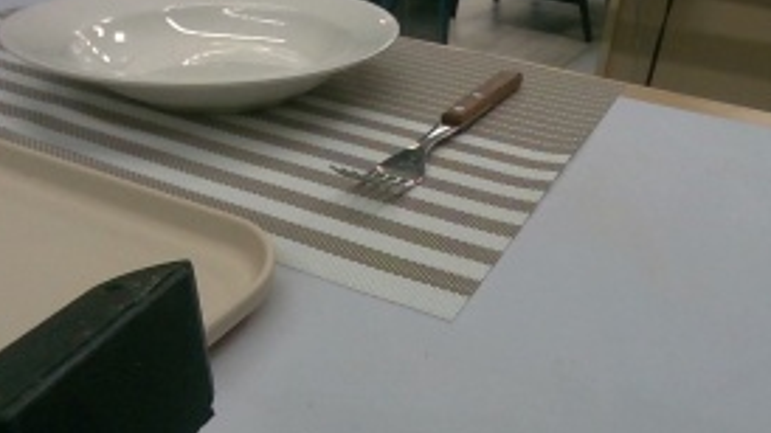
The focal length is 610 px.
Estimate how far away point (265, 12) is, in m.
0.421
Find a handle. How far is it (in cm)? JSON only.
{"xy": [491, 94], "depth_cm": 36.8}
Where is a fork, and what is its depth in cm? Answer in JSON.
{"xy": [398, 172], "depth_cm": 29.6}
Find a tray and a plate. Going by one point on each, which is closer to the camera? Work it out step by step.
Tray: pixel (4, 229), depth ≈ 22.9 cm
Plate: pixel (220, 46), depth ≈ 40.5 cm
Depths: 22.9 < 40.5
Closer to the camera: tray
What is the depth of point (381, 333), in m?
0.204
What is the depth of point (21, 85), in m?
0.348
